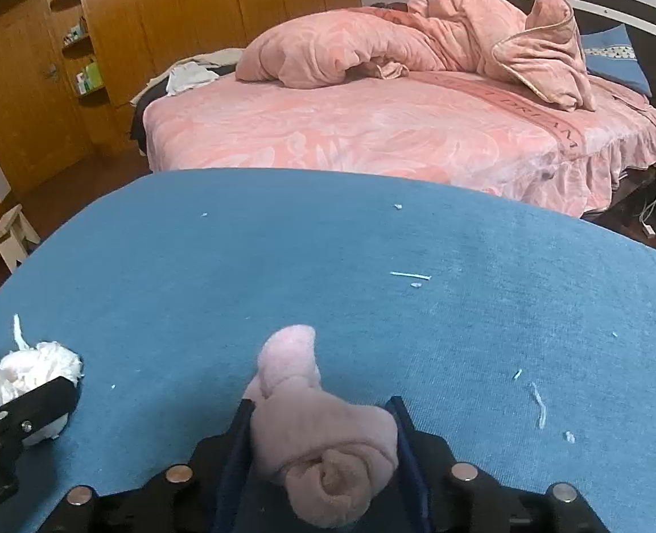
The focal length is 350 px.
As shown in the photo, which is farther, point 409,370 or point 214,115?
point 214,115

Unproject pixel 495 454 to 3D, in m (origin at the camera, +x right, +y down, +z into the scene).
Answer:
(0.061, 0.065, 0.101)

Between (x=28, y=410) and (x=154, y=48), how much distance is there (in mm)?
2932

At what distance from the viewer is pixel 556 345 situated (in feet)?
0.432

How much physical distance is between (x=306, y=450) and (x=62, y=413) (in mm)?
130

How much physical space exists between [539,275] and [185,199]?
0.881ft

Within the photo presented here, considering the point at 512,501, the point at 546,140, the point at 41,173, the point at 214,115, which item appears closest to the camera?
the point at 512,501

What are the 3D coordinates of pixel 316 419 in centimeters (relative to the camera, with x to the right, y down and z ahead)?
(-0.3, 4.0, 8.7)

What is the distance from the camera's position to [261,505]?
97 mm

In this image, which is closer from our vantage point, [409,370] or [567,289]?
[409,370]

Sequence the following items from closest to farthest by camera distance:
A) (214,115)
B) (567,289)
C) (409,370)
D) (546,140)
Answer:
(409,370) → (567,289) → (546,140) → (214,115)

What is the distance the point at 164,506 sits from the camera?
0.054m

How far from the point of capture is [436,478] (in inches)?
2.67

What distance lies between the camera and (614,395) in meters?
0.107

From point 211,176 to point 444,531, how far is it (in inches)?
12.62

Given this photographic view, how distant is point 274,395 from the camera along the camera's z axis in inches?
3.88

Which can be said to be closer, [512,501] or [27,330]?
[512,501]

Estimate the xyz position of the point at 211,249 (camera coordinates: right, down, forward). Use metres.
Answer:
(-0.074, -0.012, 0.215)

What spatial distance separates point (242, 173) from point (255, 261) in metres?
0.137

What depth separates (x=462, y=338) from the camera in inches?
5.60

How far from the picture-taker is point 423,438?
8.4 centimetres

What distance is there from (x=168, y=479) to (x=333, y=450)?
42 millimetres

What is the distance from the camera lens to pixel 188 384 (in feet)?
0.457
